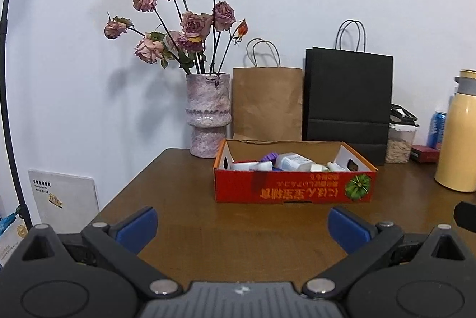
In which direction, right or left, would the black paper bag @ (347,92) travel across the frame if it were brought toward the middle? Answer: Left.
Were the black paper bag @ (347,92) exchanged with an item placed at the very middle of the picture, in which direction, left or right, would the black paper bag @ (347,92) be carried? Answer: Left.
